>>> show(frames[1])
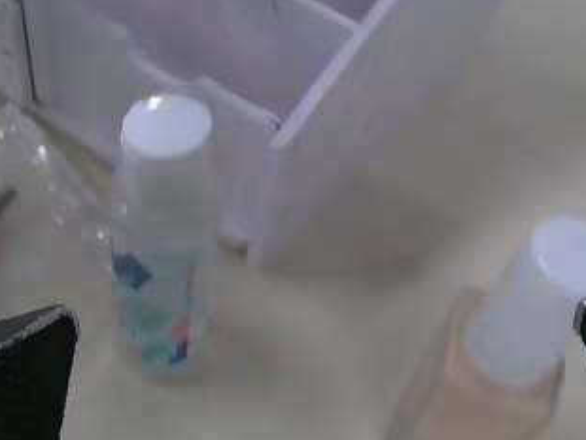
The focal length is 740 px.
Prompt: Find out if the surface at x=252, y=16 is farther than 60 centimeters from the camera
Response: No.

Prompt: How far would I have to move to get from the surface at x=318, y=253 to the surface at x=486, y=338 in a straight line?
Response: Approx. 11.2 centimeters.

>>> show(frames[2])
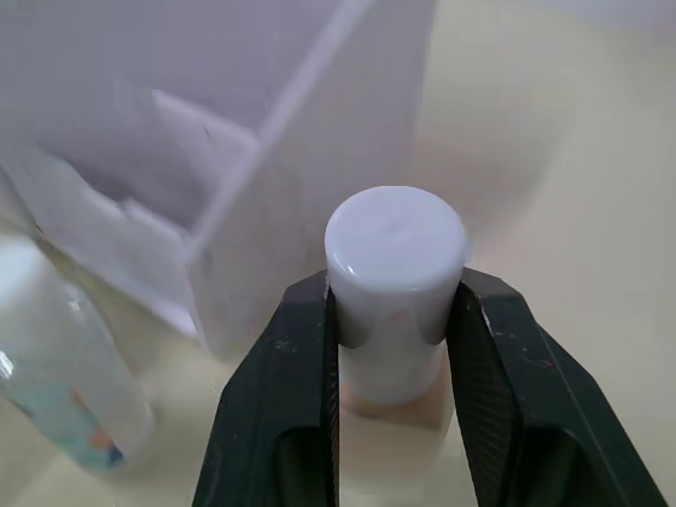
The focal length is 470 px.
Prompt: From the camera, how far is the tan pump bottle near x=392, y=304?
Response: Approx. 7.8 centimeters.

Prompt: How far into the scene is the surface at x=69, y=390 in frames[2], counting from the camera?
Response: Approx. 13.6 centimeters.

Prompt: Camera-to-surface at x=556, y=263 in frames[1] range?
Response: Approx. 16.9 centimeters.

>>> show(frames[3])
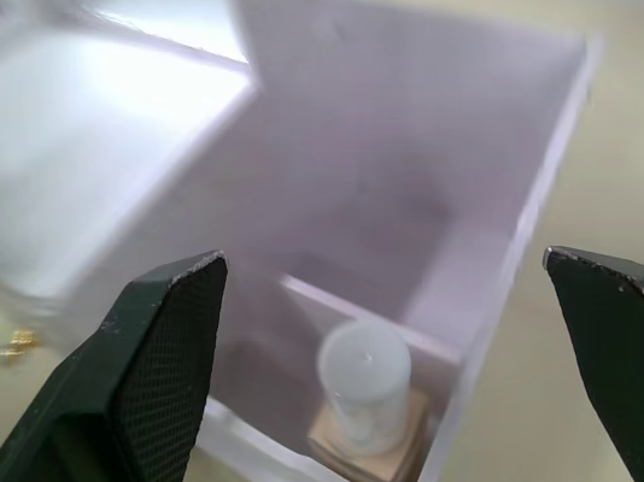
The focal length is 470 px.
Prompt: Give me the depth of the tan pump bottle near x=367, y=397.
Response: Approx. 11.8 centimeters.

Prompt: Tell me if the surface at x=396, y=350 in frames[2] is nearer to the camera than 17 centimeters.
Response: Yes.

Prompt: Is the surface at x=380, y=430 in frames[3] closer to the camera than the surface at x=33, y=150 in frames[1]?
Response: Yes.

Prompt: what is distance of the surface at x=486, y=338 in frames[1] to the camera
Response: Approx. 19.3 centimeters.

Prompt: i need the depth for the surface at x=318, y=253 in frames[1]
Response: Approx. 29.5 centimeters.

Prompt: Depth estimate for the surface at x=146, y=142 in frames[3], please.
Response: Approx. 17.4 centimeters.

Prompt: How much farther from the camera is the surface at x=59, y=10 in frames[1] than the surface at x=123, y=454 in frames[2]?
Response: 10.1 centimeters.

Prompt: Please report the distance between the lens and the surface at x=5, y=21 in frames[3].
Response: Approx. 24.0 centimeters.

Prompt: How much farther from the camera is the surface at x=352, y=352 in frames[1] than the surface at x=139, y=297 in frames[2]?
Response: 4.4 centimeters.

